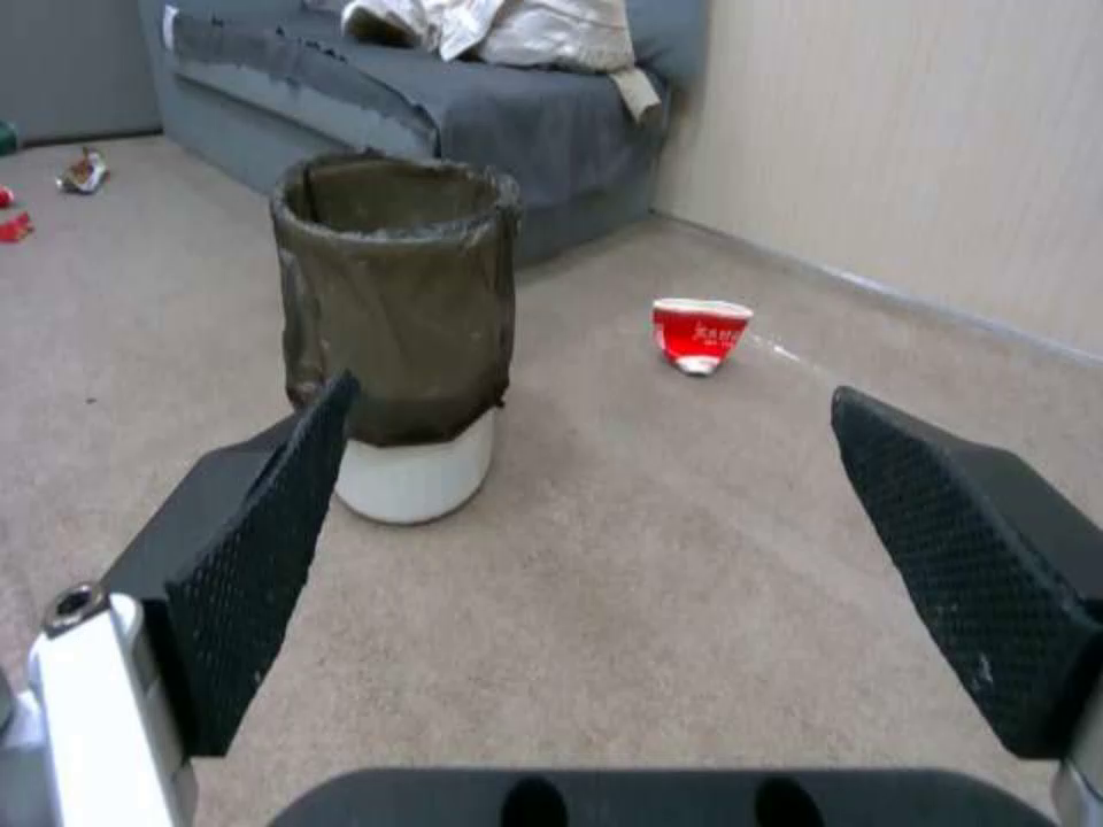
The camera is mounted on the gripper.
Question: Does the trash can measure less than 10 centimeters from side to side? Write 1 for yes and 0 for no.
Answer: 0

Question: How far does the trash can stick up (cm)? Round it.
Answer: It stands 25 centimeters high.

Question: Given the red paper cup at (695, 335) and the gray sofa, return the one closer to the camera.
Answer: It looks like the red paper cup is nearer.

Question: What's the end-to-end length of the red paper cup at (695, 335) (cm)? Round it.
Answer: close to 14 centimeters

